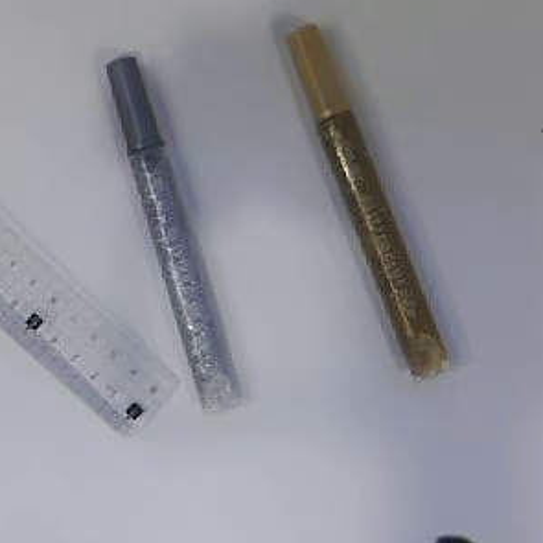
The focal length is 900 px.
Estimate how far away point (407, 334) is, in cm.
31.8
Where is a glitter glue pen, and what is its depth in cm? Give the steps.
Location: (172, 229)
Edge pixels: (119, 58), (225, 409)
Size in pixels = sqrt((225 - 119)**2 + (409 - 58)**2) = 367 px
True size ~ 13.0 cm
Distance = focal length * true size / size in pixels = 900 * 13.0 / 367 = 31.9 cm
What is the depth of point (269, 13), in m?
0.32
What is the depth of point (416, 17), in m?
0.32
